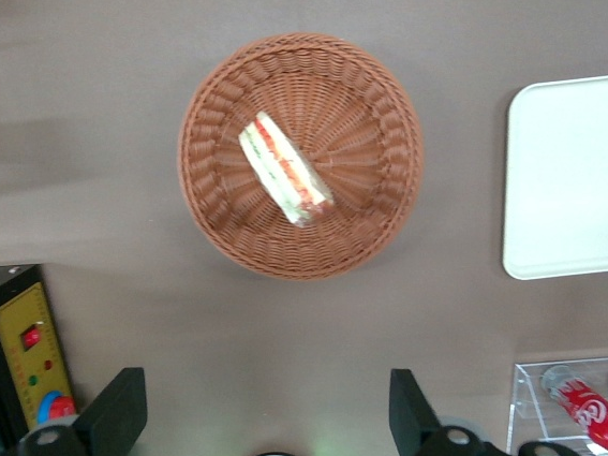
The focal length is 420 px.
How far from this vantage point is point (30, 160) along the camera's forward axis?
1.801 ft

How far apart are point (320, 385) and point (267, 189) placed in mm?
351

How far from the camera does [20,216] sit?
0.569 m

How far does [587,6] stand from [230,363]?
670 mm

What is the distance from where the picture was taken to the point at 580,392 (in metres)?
0.592

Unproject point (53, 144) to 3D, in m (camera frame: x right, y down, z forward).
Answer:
(-0.329, -0.109, 0.544)

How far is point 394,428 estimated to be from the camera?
13.7 centimetres

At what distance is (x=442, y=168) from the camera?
0.559 m

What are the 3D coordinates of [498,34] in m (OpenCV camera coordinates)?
(0.238, -0.236, 0.516)

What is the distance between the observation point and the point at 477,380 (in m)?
0.651

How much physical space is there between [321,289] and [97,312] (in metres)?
0.334

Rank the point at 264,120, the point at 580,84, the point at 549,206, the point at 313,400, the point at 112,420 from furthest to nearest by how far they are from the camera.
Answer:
1. the point at 313,400
2. the point at 549,206
3. the point at 580,84
4. the point at 264,120
5. the point at 112,420

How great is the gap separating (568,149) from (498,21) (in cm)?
19.1

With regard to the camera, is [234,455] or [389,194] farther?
[234,455]

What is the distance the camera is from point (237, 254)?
0.530 metres

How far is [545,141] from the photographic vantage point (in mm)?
549

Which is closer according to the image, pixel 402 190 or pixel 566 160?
pixel 402 190

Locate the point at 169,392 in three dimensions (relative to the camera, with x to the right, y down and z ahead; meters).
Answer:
(-0.213, 0.261, 0.649)

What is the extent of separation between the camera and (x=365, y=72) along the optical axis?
478mm

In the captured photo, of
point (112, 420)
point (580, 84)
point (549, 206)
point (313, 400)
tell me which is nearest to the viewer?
point (112, 420)

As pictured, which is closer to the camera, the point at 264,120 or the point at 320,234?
the point at 264,120

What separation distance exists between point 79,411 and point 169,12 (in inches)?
23.98

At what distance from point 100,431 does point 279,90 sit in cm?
46.3
